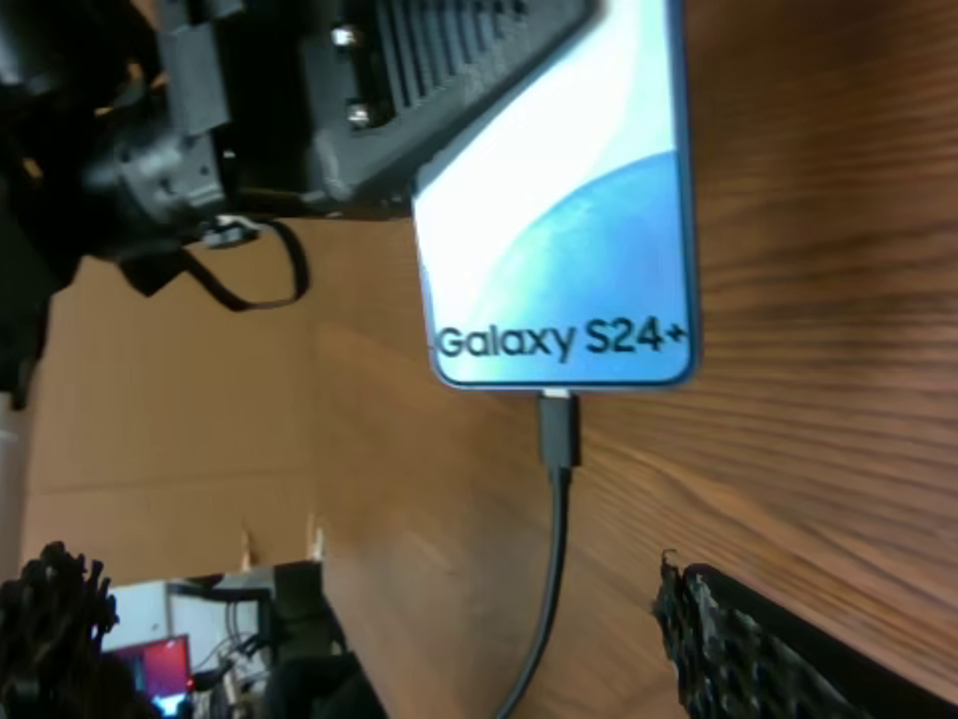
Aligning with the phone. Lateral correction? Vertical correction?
4.1 centimeters right, then 3.8 centimeters up.
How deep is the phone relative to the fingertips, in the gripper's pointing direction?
10.0 centimeters.
